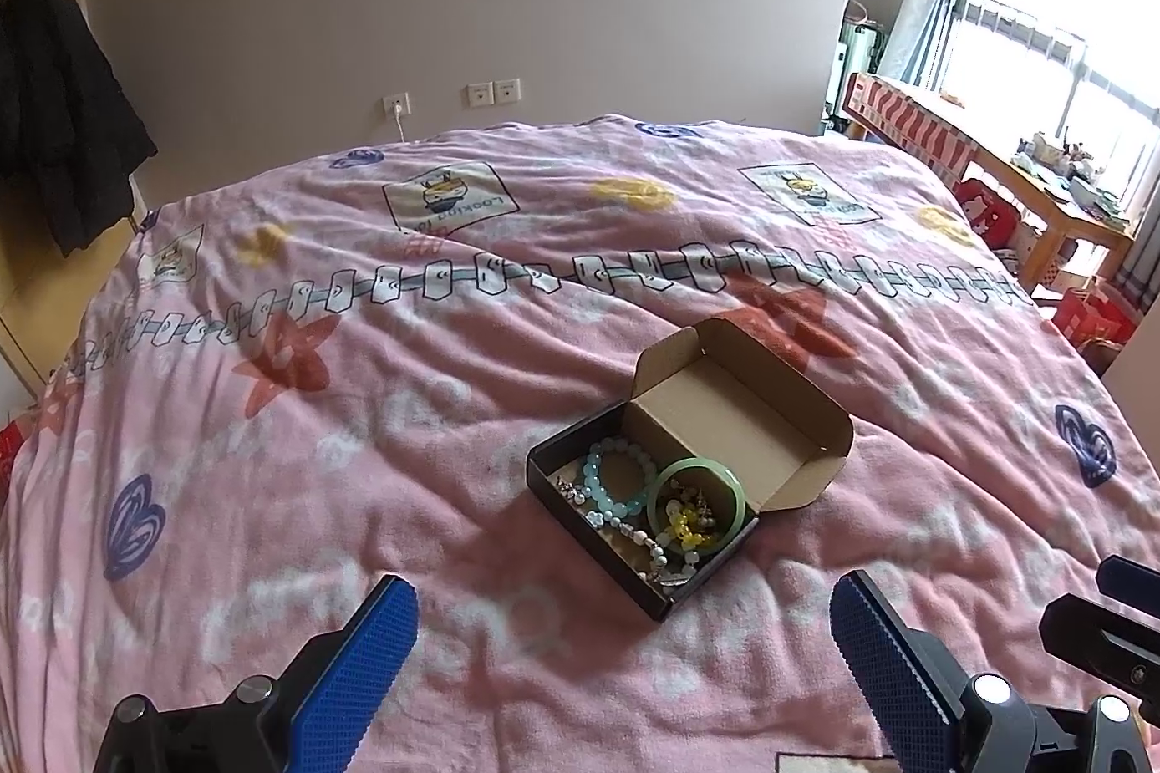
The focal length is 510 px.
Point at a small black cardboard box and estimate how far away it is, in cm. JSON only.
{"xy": [709, 394], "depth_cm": 43.7}
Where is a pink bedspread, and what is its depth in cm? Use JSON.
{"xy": [311, 383], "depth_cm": 45.0}
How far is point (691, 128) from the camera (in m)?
0.811
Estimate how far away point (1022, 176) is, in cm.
97.9
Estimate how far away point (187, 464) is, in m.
0.387
